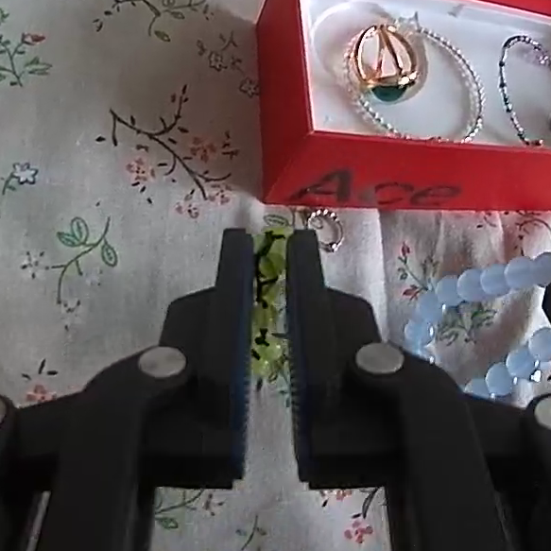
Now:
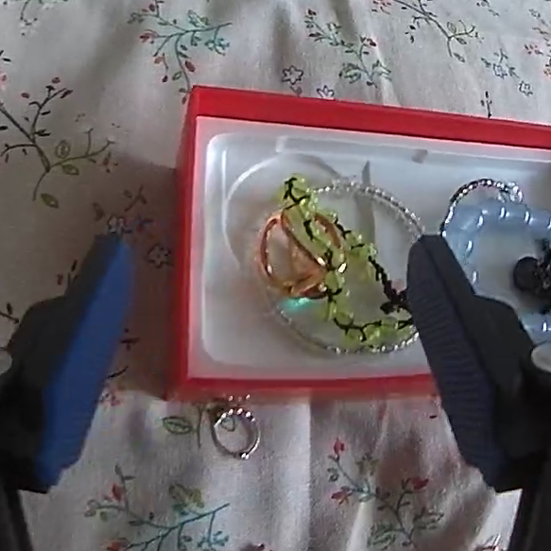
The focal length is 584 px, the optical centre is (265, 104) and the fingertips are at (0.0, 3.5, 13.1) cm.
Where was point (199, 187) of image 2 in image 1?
[301, 11]
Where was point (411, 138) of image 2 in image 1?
out of view
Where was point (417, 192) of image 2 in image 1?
[458, 37]
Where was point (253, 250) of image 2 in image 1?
[343, 60]
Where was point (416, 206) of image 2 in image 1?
[460, 46]
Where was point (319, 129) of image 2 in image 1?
out of view
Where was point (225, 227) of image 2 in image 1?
[314, 48]
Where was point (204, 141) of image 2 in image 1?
out of view
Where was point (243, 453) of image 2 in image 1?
[331, 246]
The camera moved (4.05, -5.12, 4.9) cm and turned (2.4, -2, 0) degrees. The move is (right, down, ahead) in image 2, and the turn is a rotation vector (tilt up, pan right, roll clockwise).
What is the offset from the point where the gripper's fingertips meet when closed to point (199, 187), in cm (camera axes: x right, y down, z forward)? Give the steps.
In image 1: (301, 11)
Lens distortion: small
With the camera's turn undone = (301, 11) rotated by (-2.4, 2, 0) degrees = (321, 36)
Parallax in y = 36 - 187 = -151 px
Pixels from centre = 36 - 104 = -68 px
Depth = (focal length · move down - pixels from centre · move ahead) / parallax = (584 · (-5.12) - (-68) · 4.9) / (-151) = (-2990.08 - (-333.2)) / (-151) = -2656.88 / (-151) = 17.6 cm
Right of the camera = (x - centre x) · depth / focal length = (199 - 265) · 17.6 / 584 = -2.0 cm
Down from the camera = (y - centre y) · depth / focal length = (187 - 104) · 17.6 / 584 = 2.5 cm
From the fingertips = (right, down, depth) - fingertips = (-2.0, 2.5, 17.6) - (0.0, 3.5, 13.1) = (-2.0, -1.0, 4.5) cm
If I closed now, would that point be between the fingertips? no
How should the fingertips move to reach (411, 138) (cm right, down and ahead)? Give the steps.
In image 1: out of view, so can't triangulate
Depth by eye ≈ 20.5 cm
Right of the camera ≈ 5.3 cm
Down from the camera ≈ 1.2 cm
From the fingertips = (right, down, depth) - fingertips = (5.3, 1.2, 20.5) - (0.0, 3.5, 13.1) = (5.3, -2.3, 7.4) cm
If I closed now, would that point be between the fingertips? no
